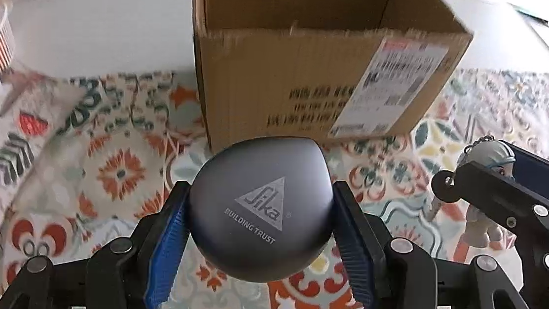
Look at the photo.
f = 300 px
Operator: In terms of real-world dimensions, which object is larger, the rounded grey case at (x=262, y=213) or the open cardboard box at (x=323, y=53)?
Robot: The open cardboard box
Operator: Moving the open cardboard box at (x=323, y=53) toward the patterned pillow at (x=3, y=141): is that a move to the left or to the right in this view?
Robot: Left
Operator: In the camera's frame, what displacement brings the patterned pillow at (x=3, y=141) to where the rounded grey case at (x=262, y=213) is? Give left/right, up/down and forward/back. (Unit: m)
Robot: Right: 0.273m / down: 0.002m / back: 0.135m
